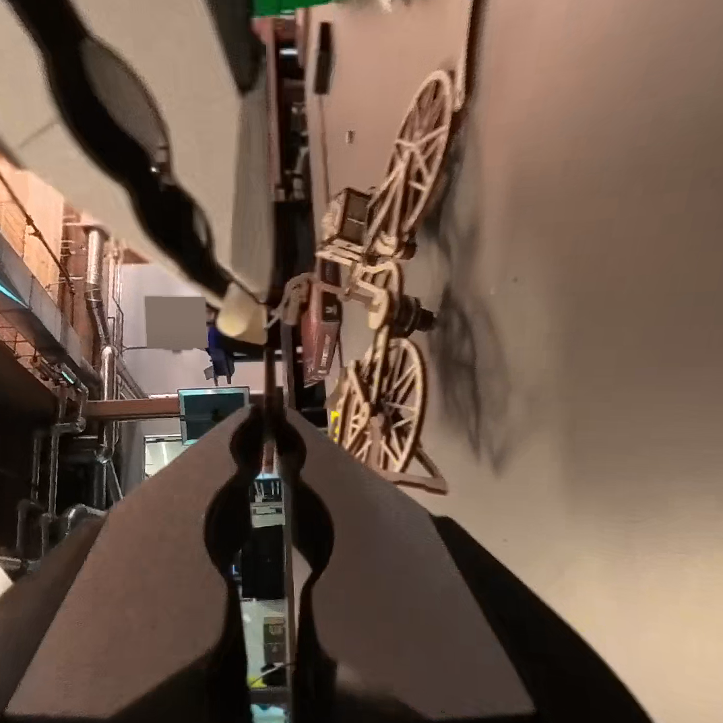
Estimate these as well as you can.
- delta depth the grey table at (676,383) vs the surface at (60,682)? Use centimeters. Answer in JSON.
- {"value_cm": 5.8}
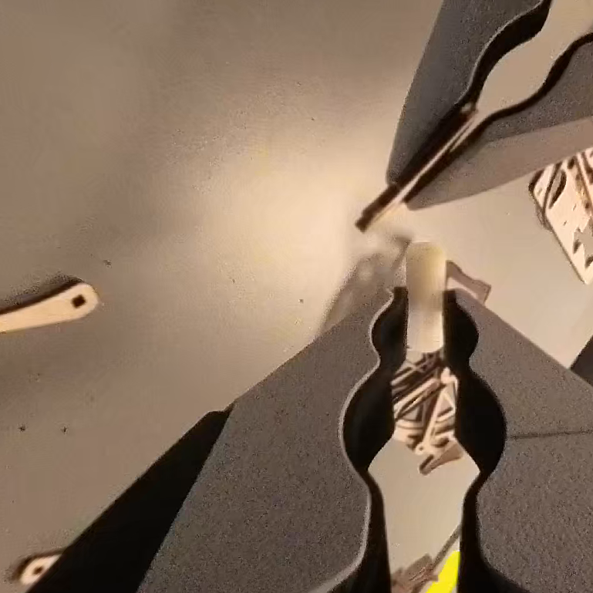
- delta depth the short cream peg at (424,280) vs the surface at (499,331)? Use centimeters. Answer in JSON.
- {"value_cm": 3.3}
